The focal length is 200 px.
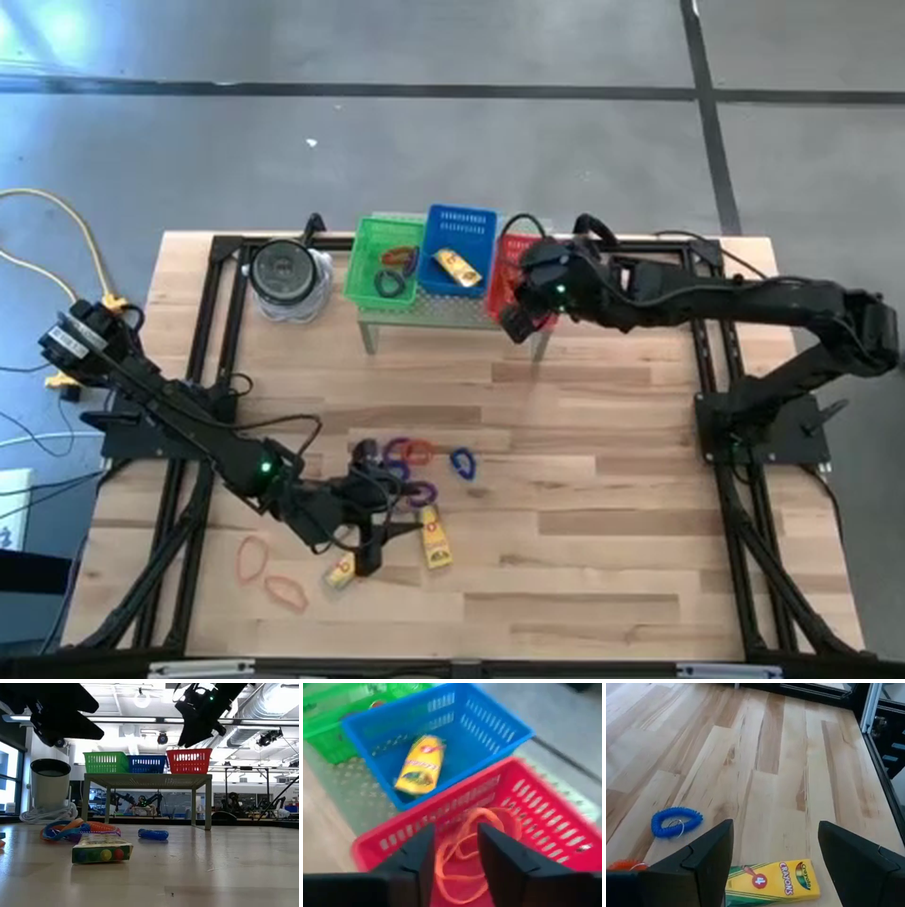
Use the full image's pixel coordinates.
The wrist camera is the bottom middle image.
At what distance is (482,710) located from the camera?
0.23 metres

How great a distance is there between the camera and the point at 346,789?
20.5 cm

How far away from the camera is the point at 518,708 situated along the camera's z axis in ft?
5.51

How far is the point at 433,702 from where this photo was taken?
227mm

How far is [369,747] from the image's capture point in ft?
0.69

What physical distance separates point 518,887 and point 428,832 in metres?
0.04

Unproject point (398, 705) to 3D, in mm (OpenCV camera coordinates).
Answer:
(-55, -91, 199)

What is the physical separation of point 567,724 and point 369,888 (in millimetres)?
1924

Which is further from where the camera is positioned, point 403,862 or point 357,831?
point 357,831

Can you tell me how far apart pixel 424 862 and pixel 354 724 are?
16.6 cm

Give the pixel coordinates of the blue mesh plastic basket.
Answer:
(487, 726)

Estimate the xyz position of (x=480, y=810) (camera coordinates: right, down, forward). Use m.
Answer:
(0.025, 0.014, 0.185)

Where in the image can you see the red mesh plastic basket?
[530, 817]

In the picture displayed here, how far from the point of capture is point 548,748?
146.7 cm

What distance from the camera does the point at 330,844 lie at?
304mm

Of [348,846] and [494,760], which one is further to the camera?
[348,846]

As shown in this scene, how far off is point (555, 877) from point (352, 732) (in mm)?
180

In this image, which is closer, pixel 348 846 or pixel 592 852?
pixel 592 852

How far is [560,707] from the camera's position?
175.1cm

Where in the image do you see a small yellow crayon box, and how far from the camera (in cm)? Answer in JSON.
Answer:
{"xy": [418, 764], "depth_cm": 19.6}
